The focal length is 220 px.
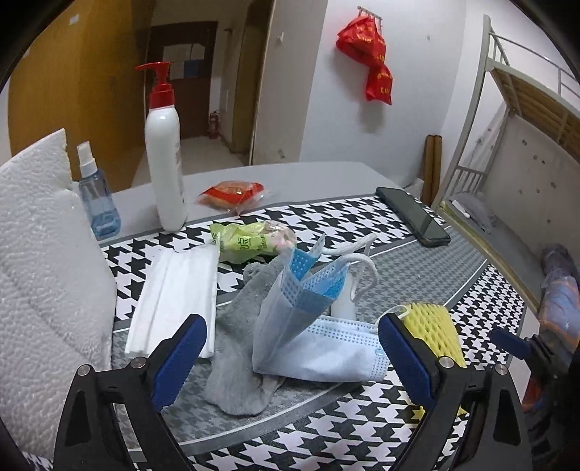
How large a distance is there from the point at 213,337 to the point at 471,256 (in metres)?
0.412

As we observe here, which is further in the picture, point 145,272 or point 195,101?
point 195,101

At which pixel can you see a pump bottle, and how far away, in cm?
[163, 156], 18.3 cm

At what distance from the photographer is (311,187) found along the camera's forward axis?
1.224 feet

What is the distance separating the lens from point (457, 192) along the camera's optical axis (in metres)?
1.226

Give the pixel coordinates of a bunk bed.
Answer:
(530, 92)

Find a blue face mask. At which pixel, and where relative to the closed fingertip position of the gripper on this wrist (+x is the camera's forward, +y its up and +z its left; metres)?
(312, 333), offset (0.013, -0.021, -0.014)

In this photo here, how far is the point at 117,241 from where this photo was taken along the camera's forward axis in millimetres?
218

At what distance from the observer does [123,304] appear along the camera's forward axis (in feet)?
0.531

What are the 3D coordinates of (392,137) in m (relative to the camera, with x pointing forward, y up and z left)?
(1.465, 0.900, -0.790)

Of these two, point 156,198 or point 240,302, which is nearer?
point 240,302

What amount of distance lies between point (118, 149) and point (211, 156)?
4.143 feet

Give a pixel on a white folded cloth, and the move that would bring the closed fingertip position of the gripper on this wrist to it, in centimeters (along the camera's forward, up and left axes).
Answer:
[178,286], offset (4.7, 0.4, 10.0)

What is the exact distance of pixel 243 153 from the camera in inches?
99.84

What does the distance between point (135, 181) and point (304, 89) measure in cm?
188.3

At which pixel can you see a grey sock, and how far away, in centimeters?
(239, 348), 15.3 centimeters

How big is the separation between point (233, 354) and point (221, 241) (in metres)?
0.104

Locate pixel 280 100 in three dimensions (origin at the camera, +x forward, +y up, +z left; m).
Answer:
(1.302, 1.058, 0.082)

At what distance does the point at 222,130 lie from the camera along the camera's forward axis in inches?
112.26

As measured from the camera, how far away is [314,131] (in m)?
1.186

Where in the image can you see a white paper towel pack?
[40, 283]

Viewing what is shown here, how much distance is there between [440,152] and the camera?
1.717 meters
